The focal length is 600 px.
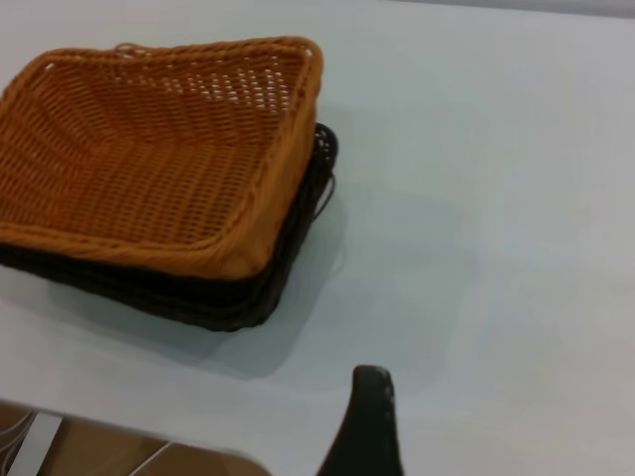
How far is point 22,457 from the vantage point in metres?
1.427

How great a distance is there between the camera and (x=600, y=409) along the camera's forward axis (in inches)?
18.27

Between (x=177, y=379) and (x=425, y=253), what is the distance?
24.6 centimetres

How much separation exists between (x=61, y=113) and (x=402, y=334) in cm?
39.0

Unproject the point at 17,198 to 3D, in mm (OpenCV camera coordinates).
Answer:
(-272, -42, 562)

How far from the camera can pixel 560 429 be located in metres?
0.458

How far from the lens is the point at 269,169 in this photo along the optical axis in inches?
16.75

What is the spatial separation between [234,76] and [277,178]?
151 mm

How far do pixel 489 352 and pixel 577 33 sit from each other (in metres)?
0.429

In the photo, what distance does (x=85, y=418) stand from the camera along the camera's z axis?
1.630ft

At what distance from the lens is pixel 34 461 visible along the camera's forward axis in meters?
1.420

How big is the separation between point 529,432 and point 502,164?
0.269 meters

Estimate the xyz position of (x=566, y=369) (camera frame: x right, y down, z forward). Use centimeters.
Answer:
(20.1, 10.0, 48.4)

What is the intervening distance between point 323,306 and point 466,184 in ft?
0.630

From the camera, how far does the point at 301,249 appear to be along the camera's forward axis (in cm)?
57.1

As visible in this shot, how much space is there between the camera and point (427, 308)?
52.4 centimetres

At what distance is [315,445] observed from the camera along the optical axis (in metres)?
0.467

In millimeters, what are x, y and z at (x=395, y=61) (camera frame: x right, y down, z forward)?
(97, -213, 707)
